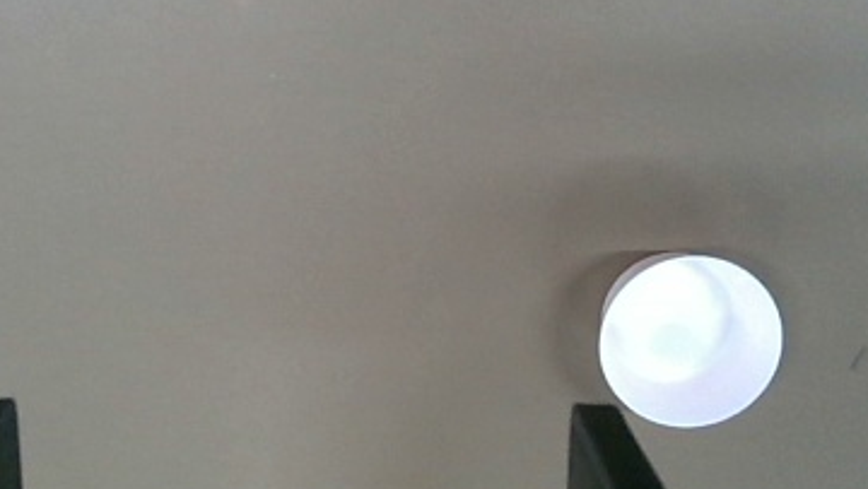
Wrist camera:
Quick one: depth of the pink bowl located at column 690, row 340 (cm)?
around 65.0 cm
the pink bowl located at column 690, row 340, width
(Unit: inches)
around 4.9 in
